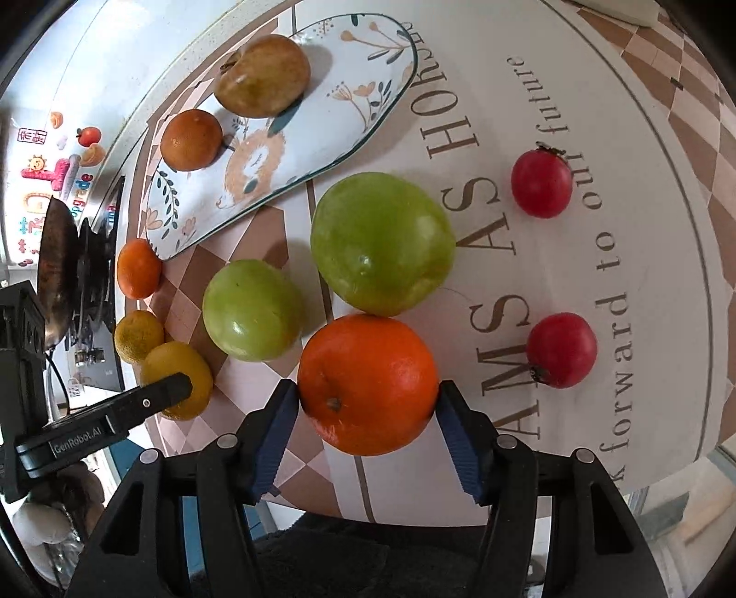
(1) Suppose the picture is mirrored top-to-bottom. Is the bright orange near (369, 382) then to the left or right of the small red tomato near (560, 345)?
a) right
b) left
Solution: b
(2) Is a rightward sweep from the image centre the one that risks meeting the small red tomato near (560, 345)?
a) yes
b) no
Solution: a
